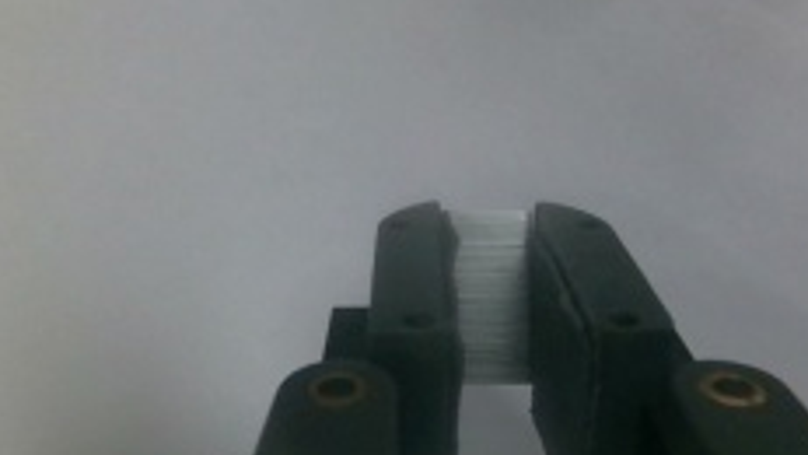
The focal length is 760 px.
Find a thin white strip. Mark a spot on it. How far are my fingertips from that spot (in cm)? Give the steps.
Where the fingertips would meet: at (478, 263), depth ≈ 11.2 cm
Thin white strip: at (487, 288), depth ≈ 9.5 cm
Forward = object depth − fingertip depth = 9.5 − 11.2 = -1.7 cm
Right of the fingertips ≈ 0.0 cm
Down from the fingertips ≈ 0.2 cm
Total distance = √(forward² + right² + down²) = √((-1.7)² + 0.0² + 0.2²) = 1.7 cm
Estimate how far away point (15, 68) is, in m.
0.167
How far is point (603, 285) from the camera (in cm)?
7.9
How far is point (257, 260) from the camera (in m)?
0.147
